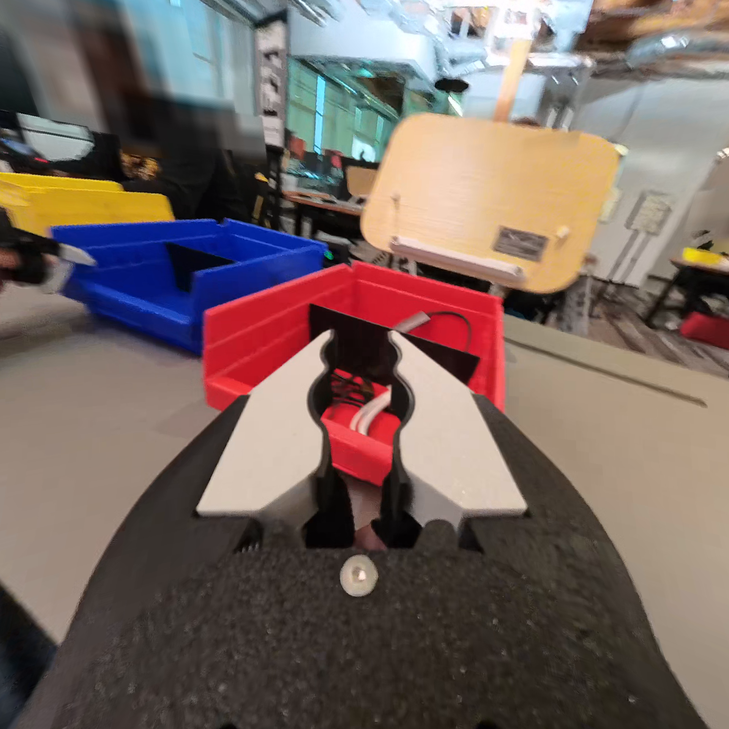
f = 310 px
larger camera distance the yellow bin near <87, 205> or the stand near <485, 197> ... The yellow bin
the yellow bin near <87, 205> to the table near <98, 434> dist ... 73 cm
the table near <98, 434> depth from viewpoint ... 24 cm
range to the red bin near <276, 327> ... 30 cm
the grey plug near <414, 319> → the red bin near <276, 327> length ... 20 cm
farther of the spot at <223, 273> and the grey plug near <414, 319> ... The grey plug near <414, 319>
viewer distance to the spot at <636, 22> ... 363 cm
